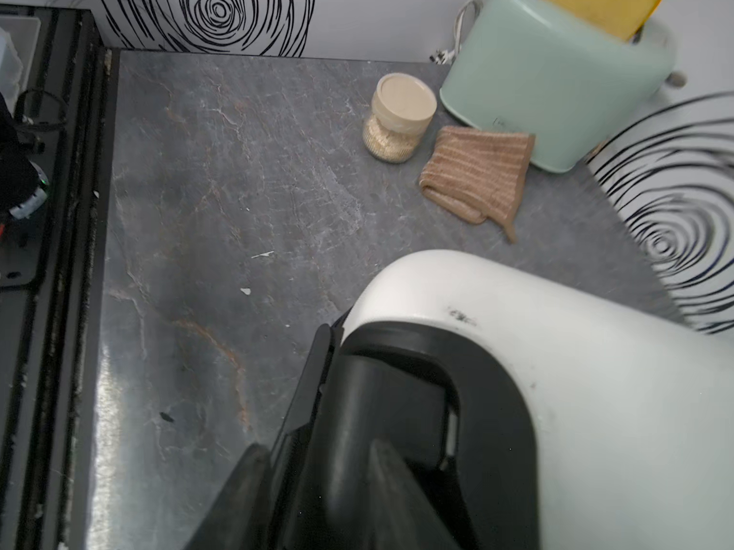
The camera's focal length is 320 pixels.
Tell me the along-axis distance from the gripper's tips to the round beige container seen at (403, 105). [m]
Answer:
0.382m.
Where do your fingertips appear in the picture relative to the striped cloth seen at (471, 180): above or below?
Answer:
Below.
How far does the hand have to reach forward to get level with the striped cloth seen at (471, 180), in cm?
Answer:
38.6cm.
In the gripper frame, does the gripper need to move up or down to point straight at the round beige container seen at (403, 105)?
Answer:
Up.
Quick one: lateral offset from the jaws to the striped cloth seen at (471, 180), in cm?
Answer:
20.2cm right.
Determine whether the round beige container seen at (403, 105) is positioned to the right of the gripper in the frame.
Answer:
Yes.
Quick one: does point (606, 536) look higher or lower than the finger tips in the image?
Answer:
Lower.
